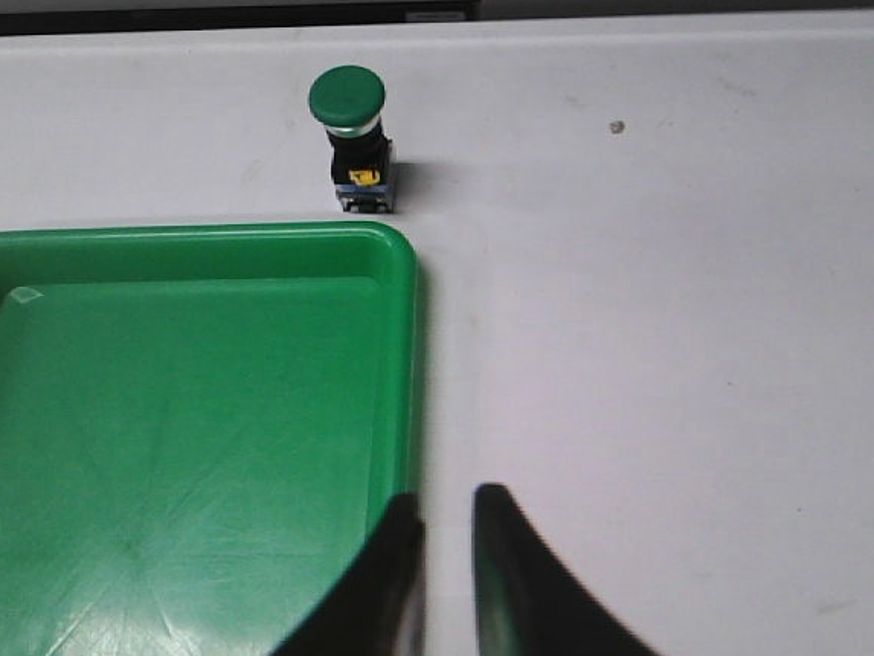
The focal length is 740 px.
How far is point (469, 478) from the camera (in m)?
0.35
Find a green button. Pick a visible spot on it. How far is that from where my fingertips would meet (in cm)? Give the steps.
Where the fingertips would meet: at (457, 546), depth ~ 11.7 cm
Green button: at (347, 96), depth ~ 36.8 cm
Forward = object depth - fingertip depth = 36.8 - 11.7 = 25.1 cm
Right of the fingertips ~ -5.3 cm
Down from the fingertips ~ -15.3 cm
Straight-line distance = sqrt(forward**2 + right**2 + down**2) = sqrt(25.1**2 + (-5.3)**2 + (-15.3)**2) = 29.9 cm
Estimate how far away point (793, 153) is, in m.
0.43
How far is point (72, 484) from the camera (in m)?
0.37
